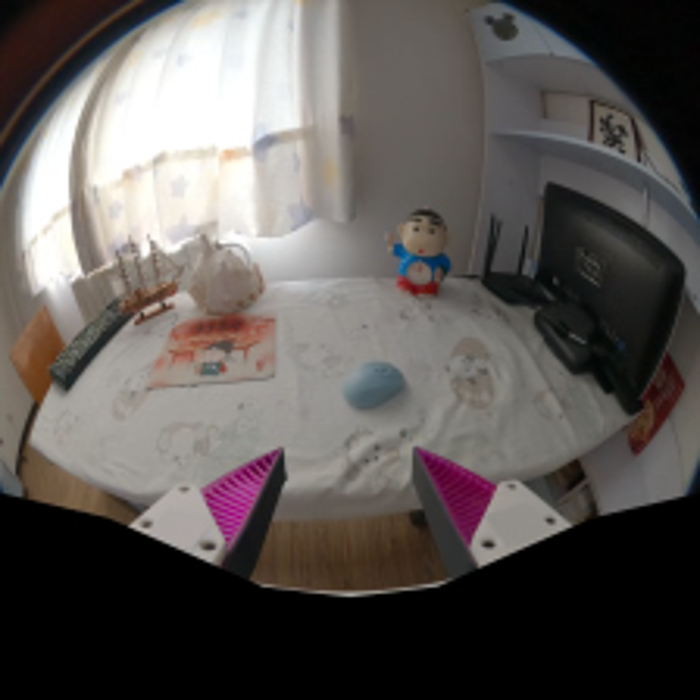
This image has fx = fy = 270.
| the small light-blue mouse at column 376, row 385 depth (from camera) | 40.6 centimeters |
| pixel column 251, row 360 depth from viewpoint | 47.8 centimeters |
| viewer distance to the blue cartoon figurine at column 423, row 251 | 57.9 centimeters |
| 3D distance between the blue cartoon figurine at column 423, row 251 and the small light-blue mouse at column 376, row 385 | 35.0 centimeters |
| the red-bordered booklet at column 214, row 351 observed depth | 49.3 centimeters |
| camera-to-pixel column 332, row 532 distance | 91.7 centimeters |
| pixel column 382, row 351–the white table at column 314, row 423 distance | 19.7 centimeters |
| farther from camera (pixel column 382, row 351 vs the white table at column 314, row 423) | pixel column 382, row 351 |
